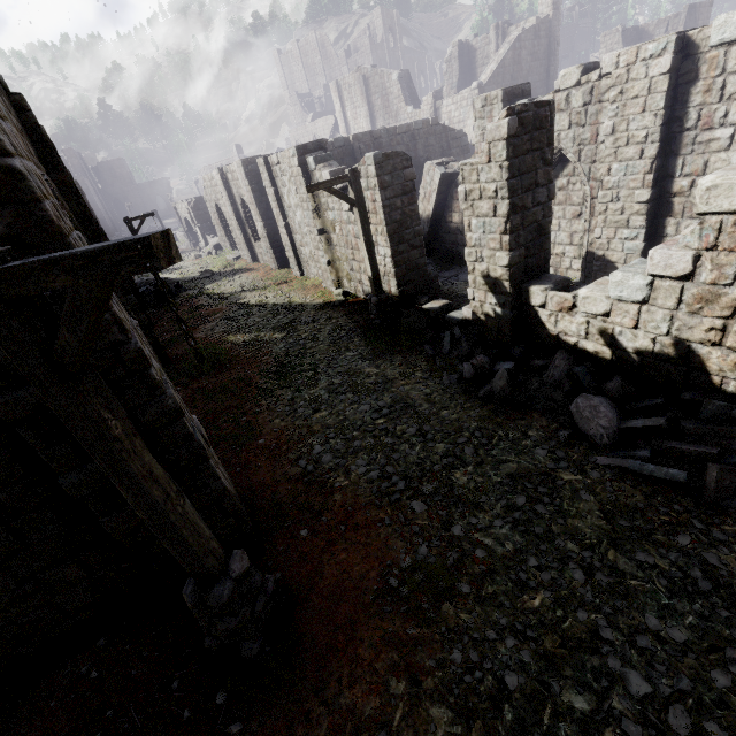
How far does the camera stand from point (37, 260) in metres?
2.15

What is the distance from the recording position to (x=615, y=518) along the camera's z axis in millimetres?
5086

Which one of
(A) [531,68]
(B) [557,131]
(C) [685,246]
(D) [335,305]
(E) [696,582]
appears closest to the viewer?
(E) [696,582]

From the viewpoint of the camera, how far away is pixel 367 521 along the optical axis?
5766 millimetres

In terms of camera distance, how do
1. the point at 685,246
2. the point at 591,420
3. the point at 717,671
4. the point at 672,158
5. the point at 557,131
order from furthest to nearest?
the point at 557,131, the point at 672,158, the point at 591,420, the point at 685,246, the point at 717,671

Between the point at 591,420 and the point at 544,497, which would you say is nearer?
the point at 544,497

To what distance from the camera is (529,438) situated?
670cm

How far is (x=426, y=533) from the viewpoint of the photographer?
17.9 ft

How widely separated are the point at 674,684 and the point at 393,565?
3037 mm

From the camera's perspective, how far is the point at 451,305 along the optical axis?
11.6 meters

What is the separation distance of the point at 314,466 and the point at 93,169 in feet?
287

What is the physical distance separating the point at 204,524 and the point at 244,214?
25.5m

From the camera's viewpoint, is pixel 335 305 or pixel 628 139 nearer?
pixel 628 139

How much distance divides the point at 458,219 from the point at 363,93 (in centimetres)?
3132

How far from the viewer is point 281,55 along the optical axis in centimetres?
6625

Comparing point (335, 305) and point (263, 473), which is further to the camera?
point (335, 305)

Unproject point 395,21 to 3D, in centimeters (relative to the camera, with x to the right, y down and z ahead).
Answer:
(452, -5797, 6153)

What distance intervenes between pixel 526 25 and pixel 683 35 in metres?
30.9

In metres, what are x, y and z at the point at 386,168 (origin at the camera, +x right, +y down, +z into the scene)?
(0.54, -5.67, 10.46)

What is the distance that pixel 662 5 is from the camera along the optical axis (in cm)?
7231

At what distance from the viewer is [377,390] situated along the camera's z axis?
905 centimetres

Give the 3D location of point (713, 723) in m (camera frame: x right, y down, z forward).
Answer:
(3.06, 3.15, 3.26)

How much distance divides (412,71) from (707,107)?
76.8 m
